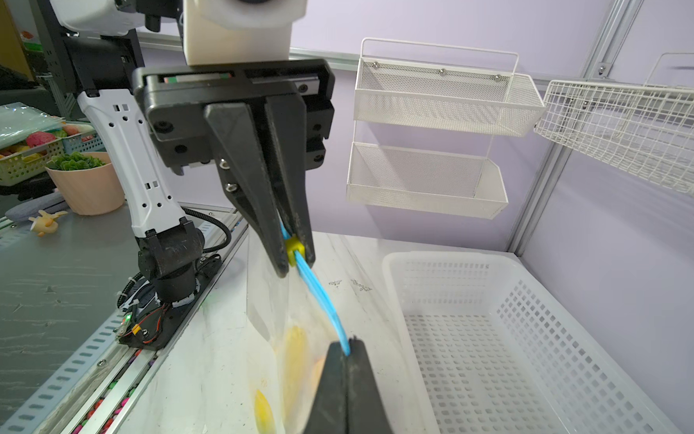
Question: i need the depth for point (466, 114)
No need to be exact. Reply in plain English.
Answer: Point (466, 114) appears at a camera distance of 46 cm.

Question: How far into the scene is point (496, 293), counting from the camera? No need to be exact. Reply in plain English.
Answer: The camera sees point (496, 293) at a depth of 51 cm.

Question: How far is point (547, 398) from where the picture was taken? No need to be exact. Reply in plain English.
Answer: Measured from the camera, point (547, 398) is 40 cm away.

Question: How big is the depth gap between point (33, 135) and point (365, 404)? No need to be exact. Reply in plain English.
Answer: Seen from the camera, point (33, 135) lies further off than point (365, 404) by about 78 cm.

